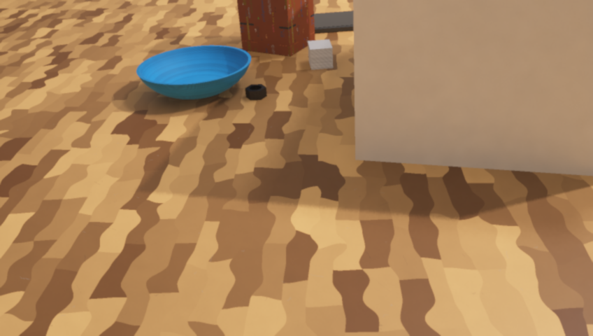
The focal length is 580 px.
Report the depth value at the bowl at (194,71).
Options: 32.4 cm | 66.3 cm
66.3 cm
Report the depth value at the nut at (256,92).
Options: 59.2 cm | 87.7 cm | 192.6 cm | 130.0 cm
59.2 cm
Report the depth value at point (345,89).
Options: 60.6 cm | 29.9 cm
60.6 cm
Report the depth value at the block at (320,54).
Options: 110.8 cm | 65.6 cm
65.6 cm
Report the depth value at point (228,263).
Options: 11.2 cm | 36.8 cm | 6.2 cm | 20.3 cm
36.8 cm
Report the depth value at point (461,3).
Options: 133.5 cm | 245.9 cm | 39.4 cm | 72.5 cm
39.4 cm
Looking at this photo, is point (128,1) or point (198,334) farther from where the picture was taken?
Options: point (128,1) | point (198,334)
point (128,1)
